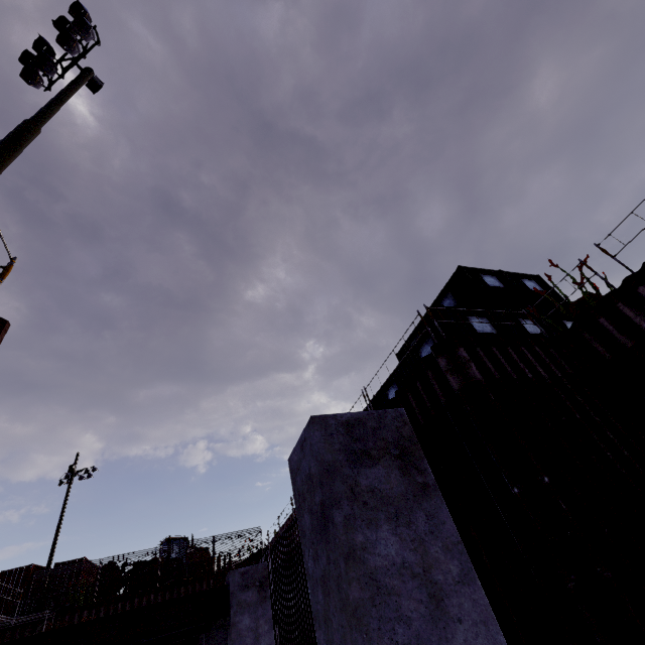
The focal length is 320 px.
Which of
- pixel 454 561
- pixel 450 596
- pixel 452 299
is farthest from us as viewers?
pixel 452 299

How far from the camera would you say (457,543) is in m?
1.52

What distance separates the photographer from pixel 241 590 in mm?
5000

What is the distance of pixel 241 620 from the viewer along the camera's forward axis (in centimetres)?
477

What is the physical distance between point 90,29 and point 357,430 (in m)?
14.2

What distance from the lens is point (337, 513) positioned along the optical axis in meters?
1.46

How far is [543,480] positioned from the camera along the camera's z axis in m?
5.49

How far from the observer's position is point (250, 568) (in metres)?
5.21

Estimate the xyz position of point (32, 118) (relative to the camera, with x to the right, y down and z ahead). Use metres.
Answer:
(-6.78, -4.78, 7.55)

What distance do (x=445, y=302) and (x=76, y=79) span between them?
15.3 meters

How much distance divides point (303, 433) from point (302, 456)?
131mm

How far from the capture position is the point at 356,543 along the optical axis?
4.58ft

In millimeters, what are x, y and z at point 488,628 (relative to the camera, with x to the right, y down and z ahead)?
(679, 1253, 1321)

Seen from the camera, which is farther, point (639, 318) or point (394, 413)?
point (639, 318)

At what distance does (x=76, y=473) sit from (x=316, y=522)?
36.6 metres

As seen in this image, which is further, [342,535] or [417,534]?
[417,534]

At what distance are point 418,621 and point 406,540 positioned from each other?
27cm

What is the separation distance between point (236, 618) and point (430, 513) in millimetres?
5019

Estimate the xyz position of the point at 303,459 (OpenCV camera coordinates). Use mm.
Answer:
(-107, 787, 1857)

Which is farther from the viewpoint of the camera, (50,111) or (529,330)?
(529,330)

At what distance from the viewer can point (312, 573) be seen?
167 cm

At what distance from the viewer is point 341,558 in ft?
4.48

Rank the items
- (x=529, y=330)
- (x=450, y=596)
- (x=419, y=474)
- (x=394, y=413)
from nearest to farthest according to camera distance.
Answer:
(x=450, y=596), (x=419, y=474), (x=394, y=413), (x=529, y=330)
